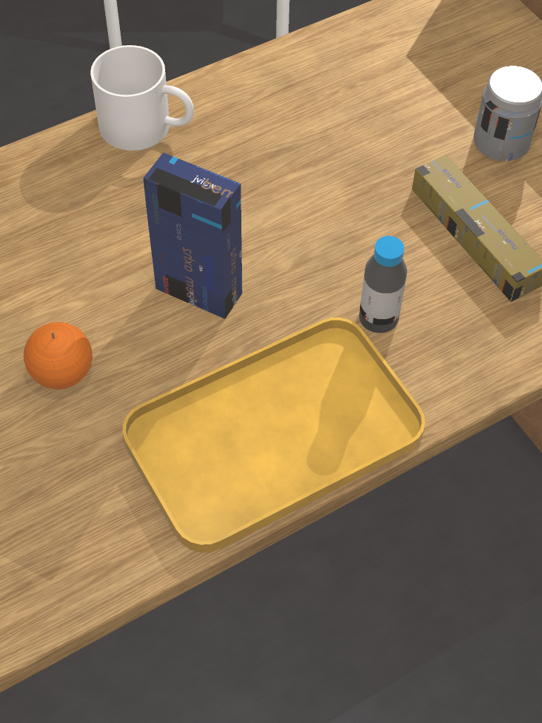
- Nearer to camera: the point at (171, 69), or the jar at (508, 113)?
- The jar at (508, 113).
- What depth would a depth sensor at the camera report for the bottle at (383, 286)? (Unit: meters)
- 1.20 m.
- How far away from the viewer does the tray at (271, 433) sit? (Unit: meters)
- 1.19 m.
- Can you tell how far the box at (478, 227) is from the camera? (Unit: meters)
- 1.30 m.
